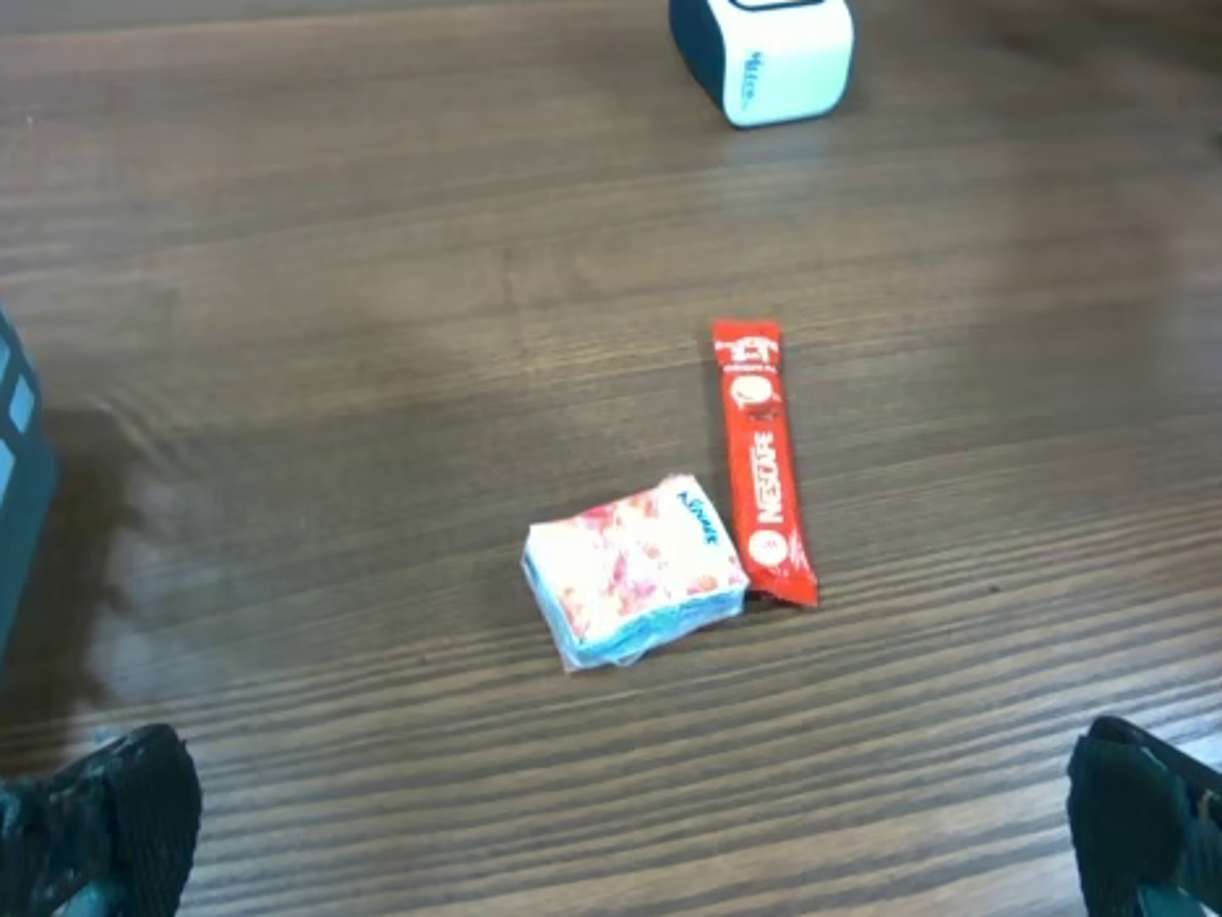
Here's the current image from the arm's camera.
Operator: I need the width of the package at x=630, y=568. Measure in cm. Reply in plain English.
Robot: Approximately 7.1cm.
Operator: Compute the norm of the vector from the package at x=630, y=568 to the red-and-white packet at x=748, y=338. Measure in cm. Reply in plain English.
Robot: Looks like 15.2cm.
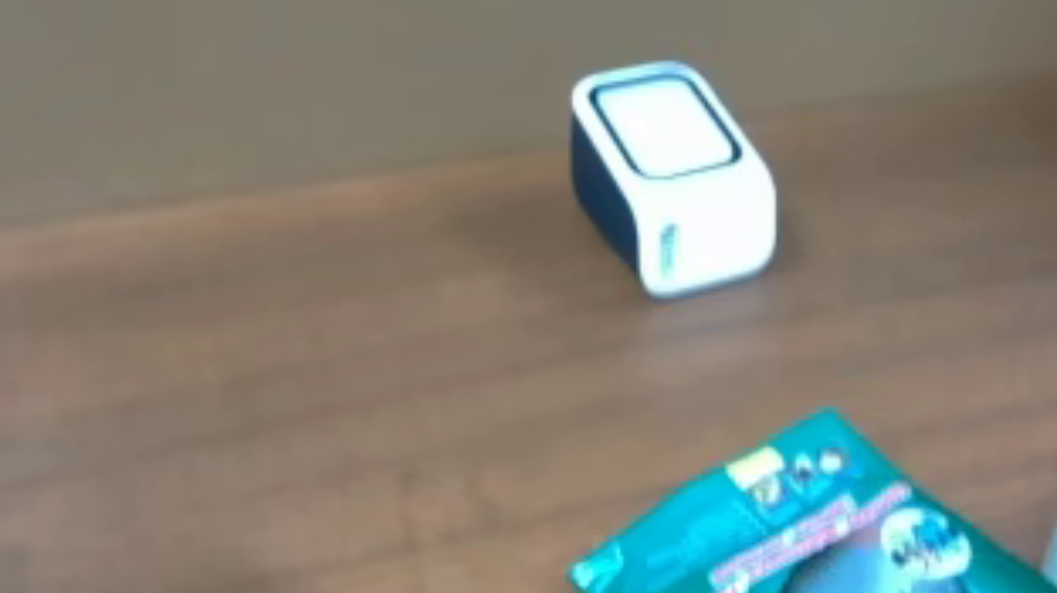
Operator: I need the width of the white cube-shaped scanner. Measure in cm. Reply in plain English.
Robot: Approximately 9.8cm.
